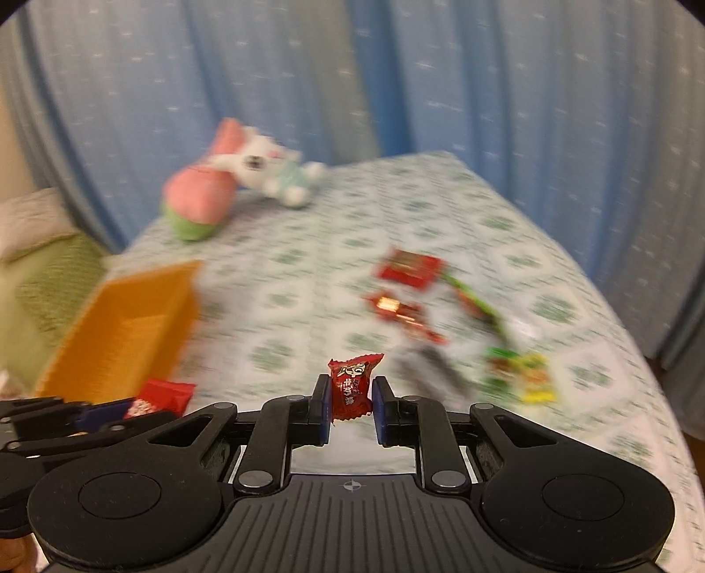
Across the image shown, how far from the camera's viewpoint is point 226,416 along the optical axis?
0.083 meters

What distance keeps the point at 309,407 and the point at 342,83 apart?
28.96 inches

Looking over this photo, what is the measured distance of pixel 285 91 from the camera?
2.347 feet

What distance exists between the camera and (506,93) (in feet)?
2.025

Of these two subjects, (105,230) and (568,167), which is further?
(105,230)

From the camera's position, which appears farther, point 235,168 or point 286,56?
point 286,56

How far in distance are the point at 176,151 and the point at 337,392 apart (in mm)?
1057

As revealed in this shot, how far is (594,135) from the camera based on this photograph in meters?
0.549

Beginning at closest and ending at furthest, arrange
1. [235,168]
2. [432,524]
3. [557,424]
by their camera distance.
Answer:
[432,524], [557,424], [235,168]

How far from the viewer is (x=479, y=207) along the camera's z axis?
0.469 meters

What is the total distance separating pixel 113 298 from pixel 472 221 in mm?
561

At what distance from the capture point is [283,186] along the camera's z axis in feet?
1.847

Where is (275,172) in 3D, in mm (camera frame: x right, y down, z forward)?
(-137, -240, 552)

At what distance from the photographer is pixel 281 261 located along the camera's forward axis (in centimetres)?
46.0

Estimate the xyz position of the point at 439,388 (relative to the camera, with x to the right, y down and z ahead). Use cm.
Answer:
(6.9, 6.6, 24.8)

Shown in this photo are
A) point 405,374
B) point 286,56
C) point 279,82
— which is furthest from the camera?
point 279,82

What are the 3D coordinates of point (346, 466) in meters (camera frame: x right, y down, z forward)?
(-0.004, 0.126, 0.235)

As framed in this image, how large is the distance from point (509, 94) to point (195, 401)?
2.865ft

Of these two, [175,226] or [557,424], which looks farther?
[175,226]

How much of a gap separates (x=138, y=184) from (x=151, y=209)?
11.8 cm

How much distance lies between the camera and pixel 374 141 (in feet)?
2.312

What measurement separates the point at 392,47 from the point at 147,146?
0.834m

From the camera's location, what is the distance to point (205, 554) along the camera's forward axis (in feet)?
0.117
